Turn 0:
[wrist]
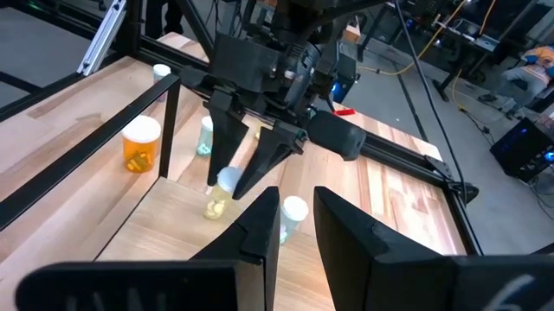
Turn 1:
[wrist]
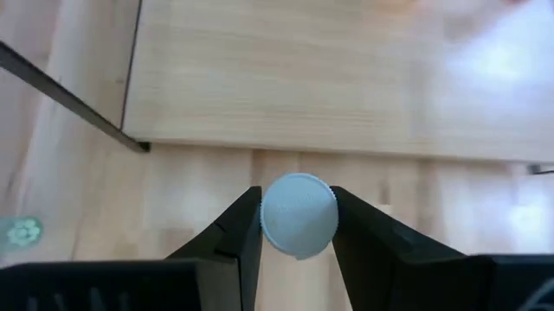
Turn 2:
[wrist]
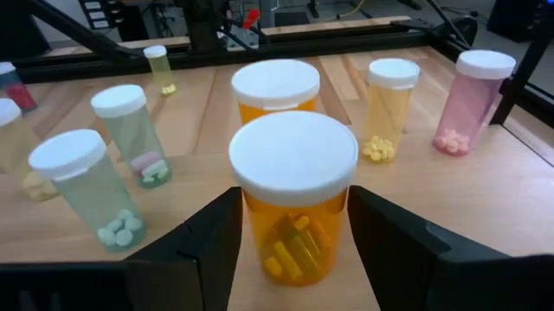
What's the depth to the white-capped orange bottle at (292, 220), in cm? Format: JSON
{"answer_cm": 9.4}
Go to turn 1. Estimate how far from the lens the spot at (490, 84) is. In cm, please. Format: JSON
{"answer_cm": 25.9}
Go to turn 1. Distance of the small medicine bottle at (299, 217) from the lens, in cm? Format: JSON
{"answer_cm": 9.2}
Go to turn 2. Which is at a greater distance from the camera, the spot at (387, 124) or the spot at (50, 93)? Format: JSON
{"answer": "spot at (50, 93)"}
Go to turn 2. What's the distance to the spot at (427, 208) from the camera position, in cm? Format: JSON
{"answer_cm": 15.3}
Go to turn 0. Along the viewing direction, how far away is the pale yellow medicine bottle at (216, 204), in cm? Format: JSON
{"answer_cm": 29.2}
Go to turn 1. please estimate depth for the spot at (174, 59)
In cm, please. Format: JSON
{"answer_cm": 21.2}
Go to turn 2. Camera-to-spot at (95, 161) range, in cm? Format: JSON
{"answer_cm": 11.3}
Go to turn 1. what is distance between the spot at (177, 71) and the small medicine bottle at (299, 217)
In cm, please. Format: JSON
{"answer_cm": 16.5}
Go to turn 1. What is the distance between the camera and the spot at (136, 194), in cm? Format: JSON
{"answer_cm": 23.0}
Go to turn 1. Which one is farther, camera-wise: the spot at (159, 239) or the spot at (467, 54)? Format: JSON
{"answer": "spot at (467, 54)"}
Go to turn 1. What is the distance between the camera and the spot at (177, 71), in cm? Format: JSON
{"answer_cm": 21.0}
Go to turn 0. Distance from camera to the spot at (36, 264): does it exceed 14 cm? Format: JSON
{"answer": true}
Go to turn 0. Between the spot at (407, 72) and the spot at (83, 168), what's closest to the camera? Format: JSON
{"answer": "spot at (83, 168)"}
